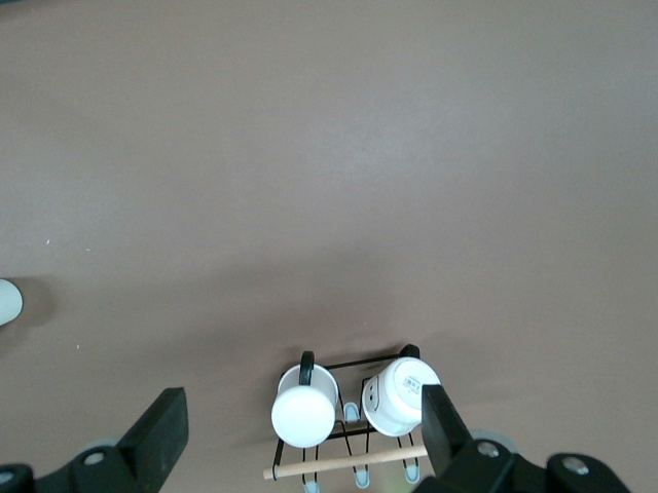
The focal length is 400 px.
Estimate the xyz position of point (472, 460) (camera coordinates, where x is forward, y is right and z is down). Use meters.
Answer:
(0.100, 0.036, 0.054)

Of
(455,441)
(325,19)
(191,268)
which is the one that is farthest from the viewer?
(191,268)

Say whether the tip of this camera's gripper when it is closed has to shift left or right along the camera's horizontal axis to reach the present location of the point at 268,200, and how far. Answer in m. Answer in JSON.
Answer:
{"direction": "left", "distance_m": 0.091}

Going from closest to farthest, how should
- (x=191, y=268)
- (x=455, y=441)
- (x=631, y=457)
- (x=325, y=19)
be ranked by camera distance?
1. (x=455, y=441)
2. (x=325, y=19)
3. (x=191, y=268)
4. (x=631, y=457)

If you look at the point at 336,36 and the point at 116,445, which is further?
the point at 336,36

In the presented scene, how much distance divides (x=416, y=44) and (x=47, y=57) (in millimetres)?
573

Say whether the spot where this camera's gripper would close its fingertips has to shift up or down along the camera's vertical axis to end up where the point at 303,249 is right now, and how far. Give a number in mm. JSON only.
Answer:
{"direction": "up", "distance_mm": 58}

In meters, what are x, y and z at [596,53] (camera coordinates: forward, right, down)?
(0.610, 0.410, -0.301)

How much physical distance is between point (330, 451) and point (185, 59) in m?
0.698

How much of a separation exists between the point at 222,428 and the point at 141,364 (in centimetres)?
18.3

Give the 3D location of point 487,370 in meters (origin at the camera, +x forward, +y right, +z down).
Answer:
(0.685, 0.270, 0.212)

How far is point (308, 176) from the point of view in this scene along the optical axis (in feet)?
2.096

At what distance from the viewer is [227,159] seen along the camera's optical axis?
0.636m

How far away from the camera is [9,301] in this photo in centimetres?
63.7

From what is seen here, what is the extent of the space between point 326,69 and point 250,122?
0.145 m

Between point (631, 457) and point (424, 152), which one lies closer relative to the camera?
point (424, 152)

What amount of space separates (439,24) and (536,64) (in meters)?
0.163

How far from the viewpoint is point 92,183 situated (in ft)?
2.105

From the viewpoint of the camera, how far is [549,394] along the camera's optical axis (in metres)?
0.691

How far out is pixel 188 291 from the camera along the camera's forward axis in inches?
26.28

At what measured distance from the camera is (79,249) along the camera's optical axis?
0.657 metres

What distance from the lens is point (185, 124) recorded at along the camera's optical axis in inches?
24.71

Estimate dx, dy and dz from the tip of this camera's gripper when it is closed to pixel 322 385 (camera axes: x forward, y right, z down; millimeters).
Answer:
(415, -3, 141)

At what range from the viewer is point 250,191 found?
64.3cm

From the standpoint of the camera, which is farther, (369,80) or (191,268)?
(191,268)

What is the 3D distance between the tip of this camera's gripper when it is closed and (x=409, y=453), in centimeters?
44.1

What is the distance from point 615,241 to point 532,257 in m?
0.139
